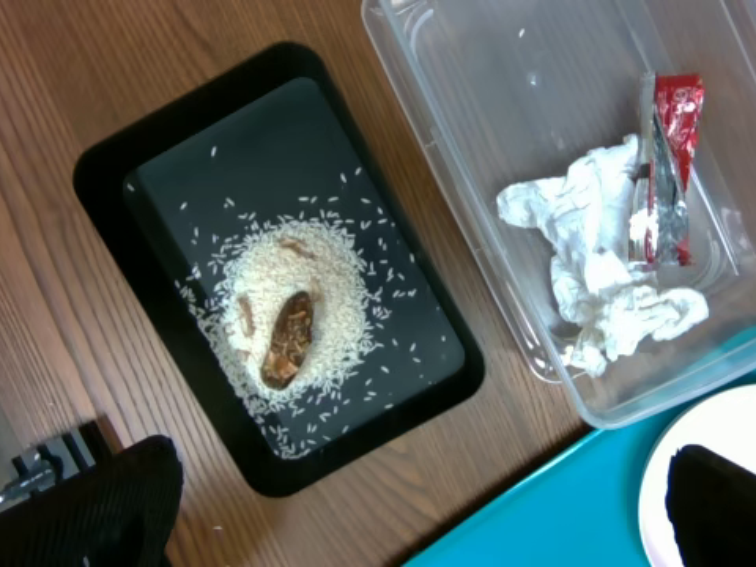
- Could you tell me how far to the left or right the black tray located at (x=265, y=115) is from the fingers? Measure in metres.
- 0.117 m to the left or so.
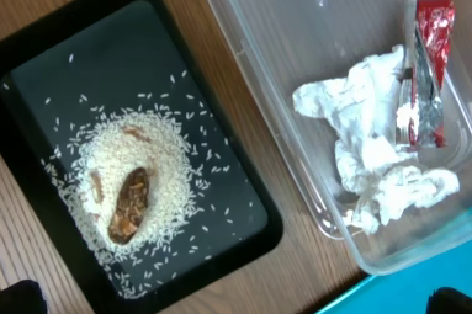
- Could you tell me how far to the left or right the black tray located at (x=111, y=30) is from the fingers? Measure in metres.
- 0.117 m to the left or so.
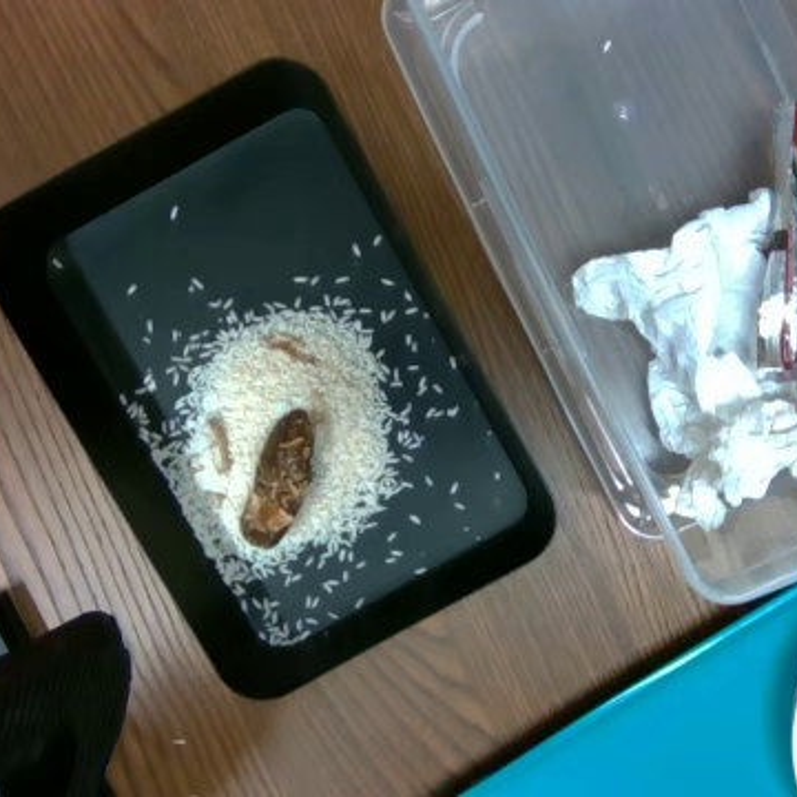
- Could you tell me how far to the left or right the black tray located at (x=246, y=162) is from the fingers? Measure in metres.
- 0.117 m to the left or so.
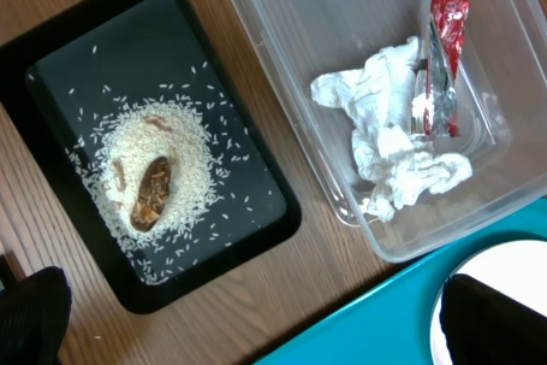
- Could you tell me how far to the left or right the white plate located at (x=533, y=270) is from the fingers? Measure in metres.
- 0.282 m to the right or so.
